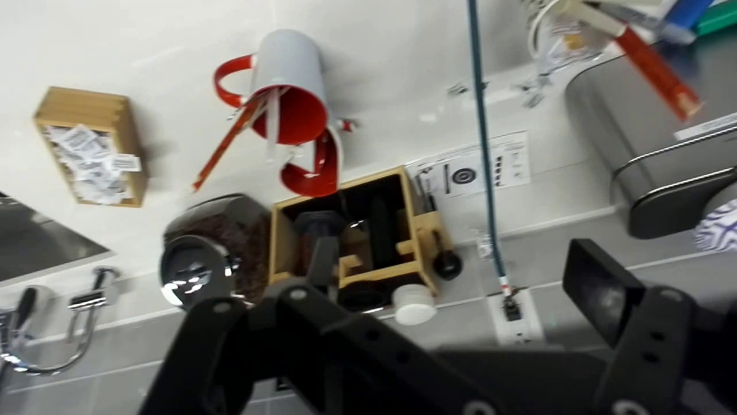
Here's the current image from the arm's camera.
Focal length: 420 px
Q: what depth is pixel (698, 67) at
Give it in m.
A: 0.512 m
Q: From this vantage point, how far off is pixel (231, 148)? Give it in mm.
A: 660 mm
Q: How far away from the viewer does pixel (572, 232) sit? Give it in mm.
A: 802 mm
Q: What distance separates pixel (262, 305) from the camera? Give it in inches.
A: 4.7 in
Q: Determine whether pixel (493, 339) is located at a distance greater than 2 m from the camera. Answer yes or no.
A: no
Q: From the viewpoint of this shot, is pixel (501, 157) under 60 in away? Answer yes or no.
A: yes
